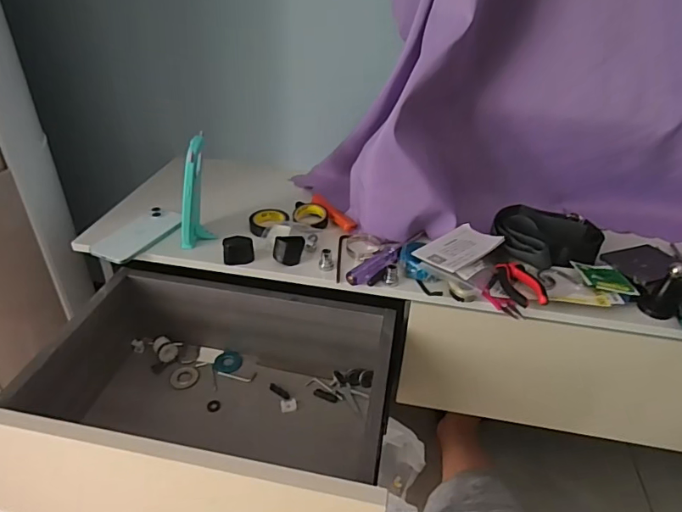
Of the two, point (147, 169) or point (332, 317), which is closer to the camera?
point (332, 317)

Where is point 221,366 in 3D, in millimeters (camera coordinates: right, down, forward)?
(-197, 183, 781)

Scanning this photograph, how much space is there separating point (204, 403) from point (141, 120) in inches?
23.58

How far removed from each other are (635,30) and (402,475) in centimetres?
83.1

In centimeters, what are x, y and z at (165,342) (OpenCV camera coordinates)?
(-28.8, 14.1, 77.5)

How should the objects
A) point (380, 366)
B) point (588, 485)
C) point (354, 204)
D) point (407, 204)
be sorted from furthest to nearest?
point (588, 485) → point (354, 204) → point (407, 204) → point (380, 366)

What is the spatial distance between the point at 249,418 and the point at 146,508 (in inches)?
6.79

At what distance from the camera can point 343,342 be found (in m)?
0.74

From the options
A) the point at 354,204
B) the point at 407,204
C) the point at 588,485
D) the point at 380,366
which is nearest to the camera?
the point at 380,366

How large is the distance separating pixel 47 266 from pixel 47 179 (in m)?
0.14

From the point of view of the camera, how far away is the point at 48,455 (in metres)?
0.63

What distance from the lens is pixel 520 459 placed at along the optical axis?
90.4cm

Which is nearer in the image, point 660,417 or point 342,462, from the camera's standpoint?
point 342,462

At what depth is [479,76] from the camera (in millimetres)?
684

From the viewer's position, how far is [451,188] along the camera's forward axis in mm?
773

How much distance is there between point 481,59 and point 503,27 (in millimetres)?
48

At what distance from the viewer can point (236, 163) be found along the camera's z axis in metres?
1.02

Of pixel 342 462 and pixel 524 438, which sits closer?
pixel 342 462

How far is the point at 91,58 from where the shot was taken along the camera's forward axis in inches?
35.31

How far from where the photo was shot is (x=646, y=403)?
743 mm

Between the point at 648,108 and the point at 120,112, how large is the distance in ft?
3.05

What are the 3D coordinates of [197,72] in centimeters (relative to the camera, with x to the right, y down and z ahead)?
(-29.2, -37.3, 95.9)

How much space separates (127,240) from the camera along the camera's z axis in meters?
0.72
